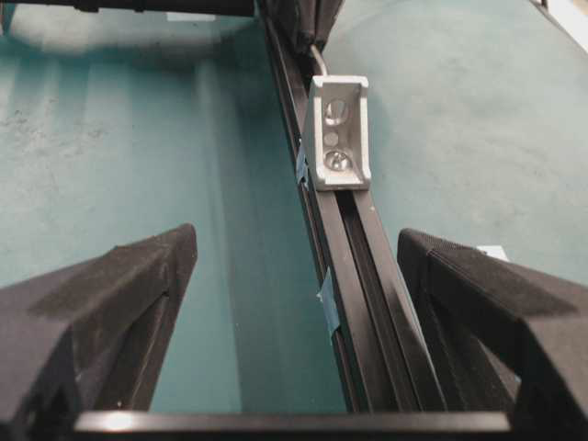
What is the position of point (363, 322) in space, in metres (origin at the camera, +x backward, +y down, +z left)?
(-0.160, 0.029, -0.022)

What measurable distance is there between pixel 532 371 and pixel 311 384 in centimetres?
10.0

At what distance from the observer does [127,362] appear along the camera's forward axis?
5.10 inches

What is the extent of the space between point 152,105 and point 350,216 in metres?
0.136

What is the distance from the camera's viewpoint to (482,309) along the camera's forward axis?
4.41 inches

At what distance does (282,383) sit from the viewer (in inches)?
7.23

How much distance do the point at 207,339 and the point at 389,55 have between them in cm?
22.2

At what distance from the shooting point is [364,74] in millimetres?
326

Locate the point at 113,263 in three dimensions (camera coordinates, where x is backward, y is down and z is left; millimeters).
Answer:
(-121, 10, 35)

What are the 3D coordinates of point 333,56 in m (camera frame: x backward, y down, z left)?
(-0.337, -0.092, -0.028)

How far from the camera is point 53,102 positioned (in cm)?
27.7

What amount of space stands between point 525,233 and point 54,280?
19.9 centimetres

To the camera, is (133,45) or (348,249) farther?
(133,45)

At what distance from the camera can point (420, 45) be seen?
1.173 feet

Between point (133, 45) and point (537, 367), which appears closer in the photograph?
point (537, 367)

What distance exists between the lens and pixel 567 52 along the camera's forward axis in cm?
37.1

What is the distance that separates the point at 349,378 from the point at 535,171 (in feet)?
0.561

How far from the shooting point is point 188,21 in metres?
0.348

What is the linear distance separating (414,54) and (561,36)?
117 mm

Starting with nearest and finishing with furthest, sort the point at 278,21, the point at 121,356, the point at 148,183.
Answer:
the point at 121,356, the point at 148,183, the point at 278,21

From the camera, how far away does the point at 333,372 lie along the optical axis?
0.188 metres

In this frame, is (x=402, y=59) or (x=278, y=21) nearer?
(x=278, y=21)

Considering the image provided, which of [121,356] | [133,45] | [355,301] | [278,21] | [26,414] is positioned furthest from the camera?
[133,45]
